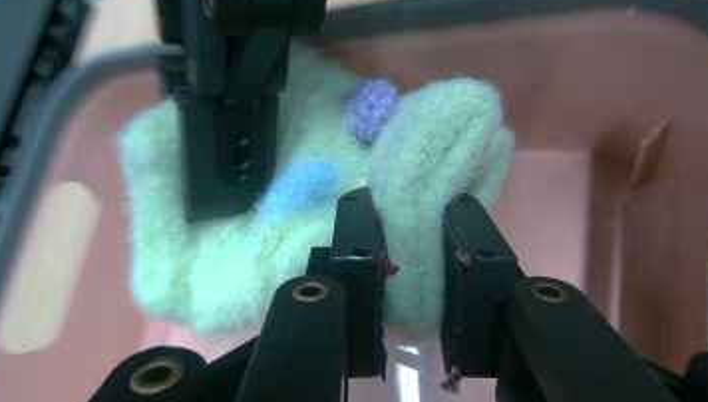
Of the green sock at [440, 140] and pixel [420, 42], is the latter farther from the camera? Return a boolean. True
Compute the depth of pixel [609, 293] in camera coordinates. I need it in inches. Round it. 6 inches, roughly.
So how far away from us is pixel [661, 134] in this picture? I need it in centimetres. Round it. Looks like 13 centimetres.
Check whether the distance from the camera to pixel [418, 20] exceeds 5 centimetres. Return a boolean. True
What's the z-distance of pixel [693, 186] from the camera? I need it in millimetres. Roughly 125 millimetres from the viewpoint.
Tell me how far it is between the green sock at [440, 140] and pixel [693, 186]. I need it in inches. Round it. I'd say 3 inches.
